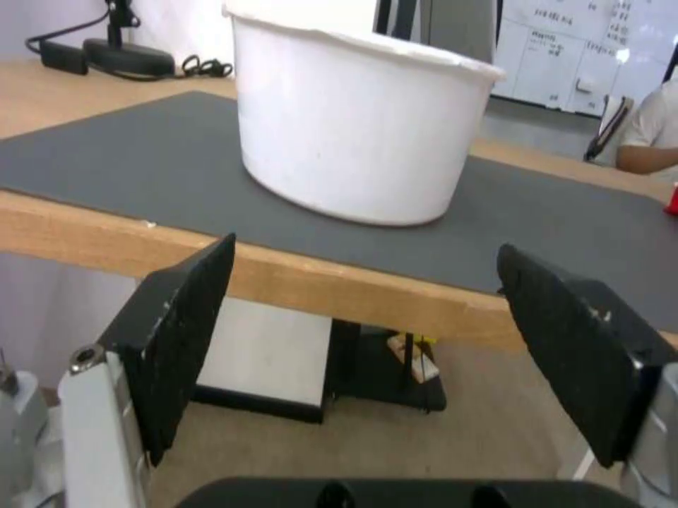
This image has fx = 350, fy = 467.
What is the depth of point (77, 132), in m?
0.30
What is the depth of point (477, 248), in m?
0.27
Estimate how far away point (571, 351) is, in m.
0.09
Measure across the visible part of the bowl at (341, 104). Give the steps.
Physical size ≈ 18.2 cm
Opposite edges: (234, 58), (465, 158)
Apparent size = √((465 - 234)² + (158 - 58)²) = 252 px
